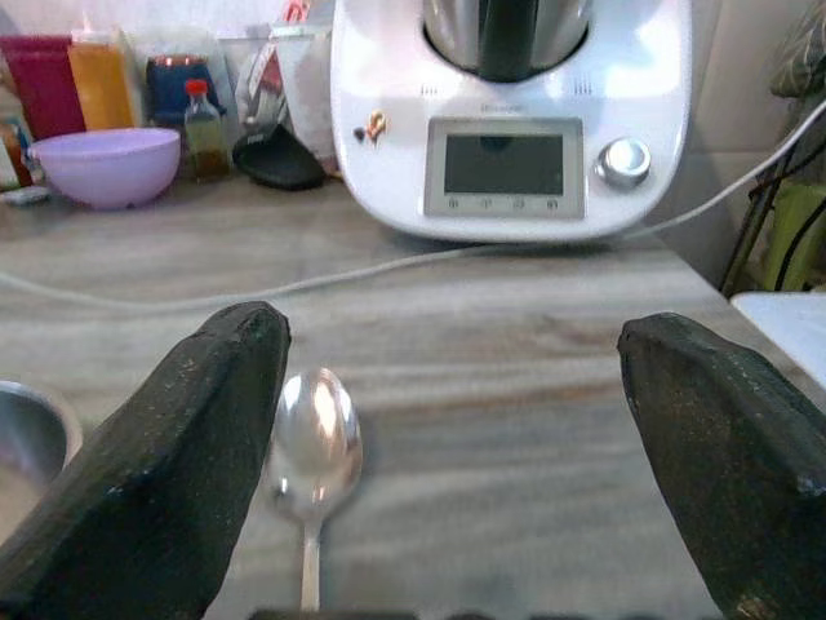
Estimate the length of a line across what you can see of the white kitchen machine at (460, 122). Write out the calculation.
Real size ≈ 27.6 cm
Edges: (333, 122), (688, 122)
Apparent size = 688 - 333 = 355 px
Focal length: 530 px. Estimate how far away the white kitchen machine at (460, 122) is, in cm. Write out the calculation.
Distance from the camera = focal length * real size / apparent size = 530 * 27.6 / 355 = 41.2 cm
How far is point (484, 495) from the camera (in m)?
0.203
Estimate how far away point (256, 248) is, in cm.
44.0
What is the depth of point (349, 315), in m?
0.333
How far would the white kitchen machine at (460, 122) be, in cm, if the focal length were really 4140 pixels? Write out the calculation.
Distance from the camera = focal length * real size / apparent size = 4140 * 27.6 / 355 = 321.9 cm
